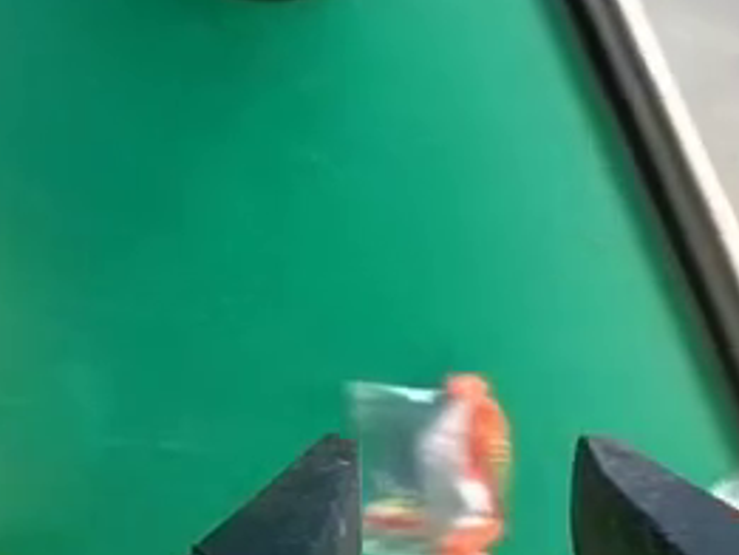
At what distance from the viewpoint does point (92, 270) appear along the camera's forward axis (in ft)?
1.201

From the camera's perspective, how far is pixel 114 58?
1.291 feet

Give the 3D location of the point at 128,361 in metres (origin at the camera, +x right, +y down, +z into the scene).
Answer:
(-0.093, 0.033, 0.360)

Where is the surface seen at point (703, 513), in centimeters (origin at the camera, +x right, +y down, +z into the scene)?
(3.0, 2.2, 8.2)

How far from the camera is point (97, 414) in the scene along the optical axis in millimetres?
351

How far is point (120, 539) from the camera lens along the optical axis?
0.340m

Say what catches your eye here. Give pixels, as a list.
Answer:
- small clear-and-orange sweet [428, 477]

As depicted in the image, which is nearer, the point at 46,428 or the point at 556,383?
the point at 46,428

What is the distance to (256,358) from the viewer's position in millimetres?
373

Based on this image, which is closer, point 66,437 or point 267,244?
point 66,437

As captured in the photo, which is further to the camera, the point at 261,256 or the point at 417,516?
the point at 261,256

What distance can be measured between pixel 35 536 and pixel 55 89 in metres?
0.177

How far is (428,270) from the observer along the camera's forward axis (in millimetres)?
404

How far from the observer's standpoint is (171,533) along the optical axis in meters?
0.345

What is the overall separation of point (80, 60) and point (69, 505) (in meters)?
0.180

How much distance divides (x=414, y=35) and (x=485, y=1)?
44 millimetres

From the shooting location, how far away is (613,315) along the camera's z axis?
0.422m

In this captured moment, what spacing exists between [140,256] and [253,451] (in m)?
0.090
